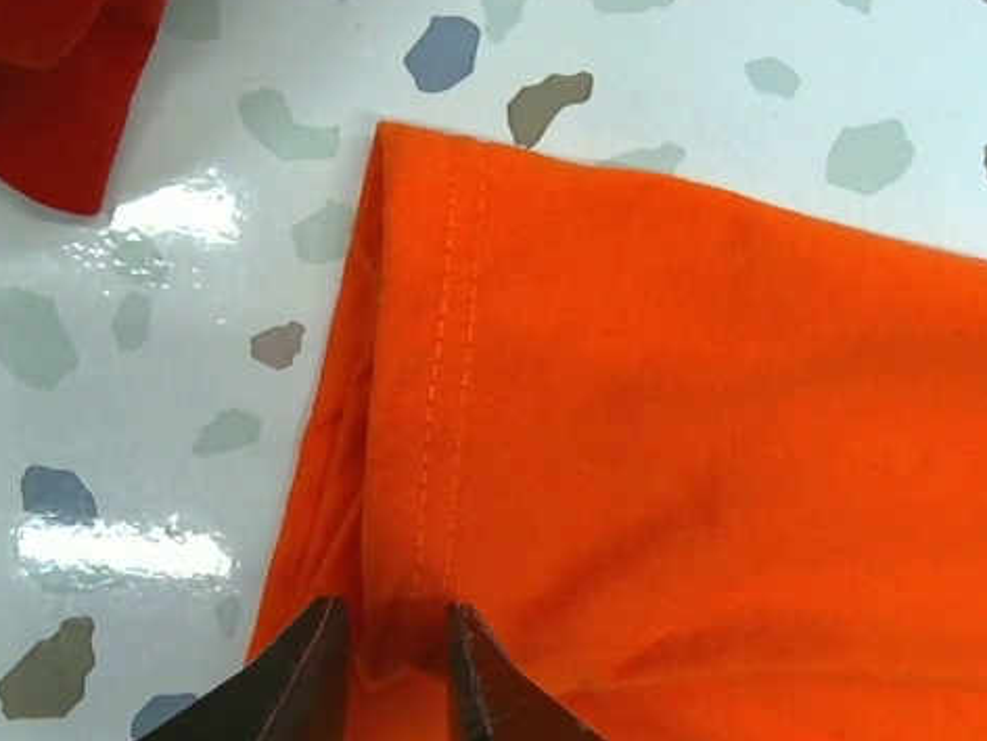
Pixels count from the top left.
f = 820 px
The sideways correction needed to align the end effector with the smooth cloth at (38, 93) is 57 mm to the left.
To line the gripper up with the orange cloth at (749, 463), it needs to move 73 mm to the right.
Depth-wise, along the approach, the orange cloth at (749, 463) lies in front of the fingers by 35 mm.
In the pointing direction, the distance still to close between the jaws and the smooth cloth at (38, 93) is 54 mm.
